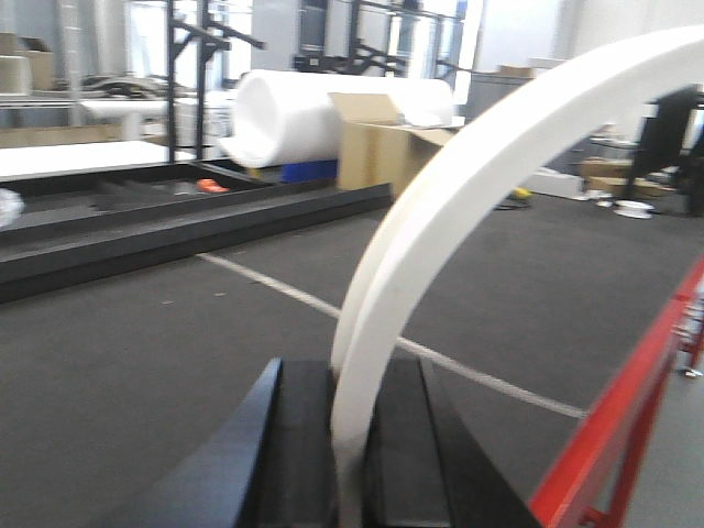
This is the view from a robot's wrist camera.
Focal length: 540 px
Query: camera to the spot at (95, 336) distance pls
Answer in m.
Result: Estimated at 0.886 metres.
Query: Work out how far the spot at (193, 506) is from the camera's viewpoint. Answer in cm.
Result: Close to 7.2 centimetres.
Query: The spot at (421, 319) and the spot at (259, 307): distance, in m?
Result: About 0.304 metres.
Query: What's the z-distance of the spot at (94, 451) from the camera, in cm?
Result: The spot at (94, 451) sits about 62.1 centimetres away.
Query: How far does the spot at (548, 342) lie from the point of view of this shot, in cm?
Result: Approximately 94.6 centimetres.
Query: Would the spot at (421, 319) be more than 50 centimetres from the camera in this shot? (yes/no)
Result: Yes
